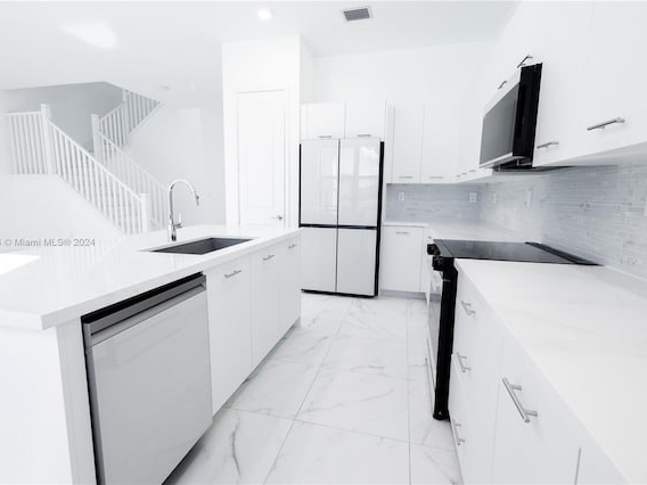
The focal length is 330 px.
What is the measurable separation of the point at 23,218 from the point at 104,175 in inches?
60.5

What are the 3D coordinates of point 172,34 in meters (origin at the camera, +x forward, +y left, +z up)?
(3.35, 1.55, 2.13)

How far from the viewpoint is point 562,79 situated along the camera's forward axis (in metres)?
1.26

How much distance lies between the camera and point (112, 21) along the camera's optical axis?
3.08m

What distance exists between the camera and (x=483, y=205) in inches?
147

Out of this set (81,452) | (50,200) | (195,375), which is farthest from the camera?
(50,200)

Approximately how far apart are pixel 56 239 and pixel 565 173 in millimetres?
6419

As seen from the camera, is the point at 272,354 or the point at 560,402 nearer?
the point at 560,402

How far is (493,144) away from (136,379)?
6.66 feet

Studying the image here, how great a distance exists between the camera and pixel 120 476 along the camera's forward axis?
39.0 inches

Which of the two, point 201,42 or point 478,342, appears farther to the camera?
point 201,42

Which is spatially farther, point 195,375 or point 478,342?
point 195,375

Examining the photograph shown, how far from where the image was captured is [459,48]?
3.63m

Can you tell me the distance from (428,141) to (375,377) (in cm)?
259

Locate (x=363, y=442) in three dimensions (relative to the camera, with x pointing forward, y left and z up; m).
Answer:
(1.58, -0.19, -0.94)

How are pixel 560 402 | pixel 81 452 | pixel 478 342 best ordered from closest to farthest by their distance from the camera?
pixel 560 402 < pixel 81 452 < pixel 478 342

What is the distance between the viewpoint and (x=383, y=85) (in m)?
3.88

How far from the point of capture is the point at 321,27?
10.6 ft

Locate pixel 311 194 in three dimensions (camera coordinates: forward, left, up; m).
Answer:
(3.61, 0.13, 0.53)

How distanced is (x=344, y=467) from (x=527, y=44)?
2139 mm

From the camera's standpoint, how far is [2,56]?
3942 millimetres

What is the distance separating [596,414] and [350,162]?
3.19m

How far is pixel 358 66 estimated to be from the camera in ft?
12.8
